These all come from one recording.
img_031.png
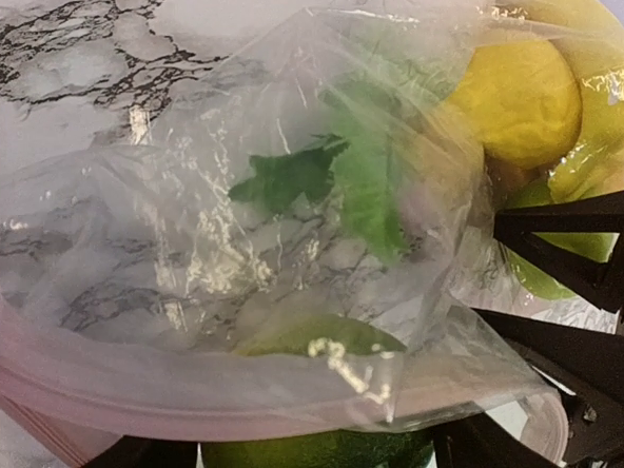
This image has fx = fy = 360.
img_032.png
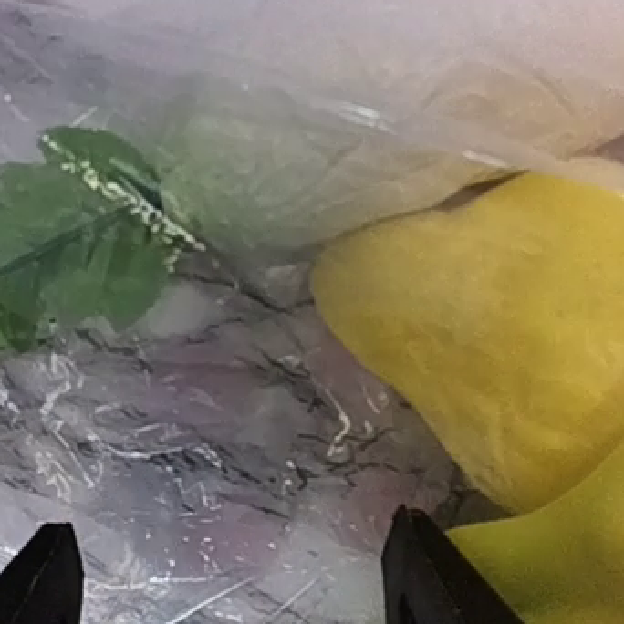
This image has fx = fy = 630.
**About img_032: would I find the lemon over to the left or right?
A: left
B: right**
B: right

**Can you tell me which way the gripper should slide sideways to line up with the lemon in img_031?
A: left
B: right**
B: right

